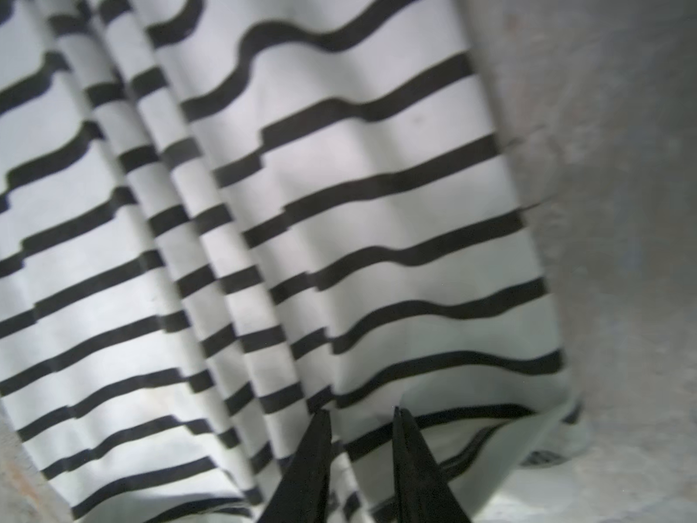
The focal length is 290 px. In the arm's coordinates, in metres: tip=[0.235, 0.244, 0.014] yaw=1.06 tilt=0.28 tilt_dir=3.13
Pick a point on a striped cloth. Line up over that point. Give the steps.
Striped cloth: at (231, 242)
Where the gripper would land: (355, 426)
Offset right in the image ~ -0.039 m
Offset up in the image ~ 0.055 m
Image right, in the arm's axes = (cos(yaw), sin(yaw)) = (cos(1.06), sin(1.06)) = (0.489, 0.872)
Image up, in the arm's axes = (-sin(yaw), cos(yaw)) = (-0.872, 0.489)
Move = offset right * image right + offset up * image up = -0.039 * (0.489, 0.872) + 0.055 * (-0.872, 0.489) = (-0.067, -0.007) m
Goal = tip + move = (0.235, 0.244) + (-0.067, -0.007) = (0.168, 0.237) m
Distance to move = sqrt((-0.067)**2 + (-0.007)**2) = 0.067 m
Lined up already (within 0.02 m)? 0.067 >= 0.02, so no
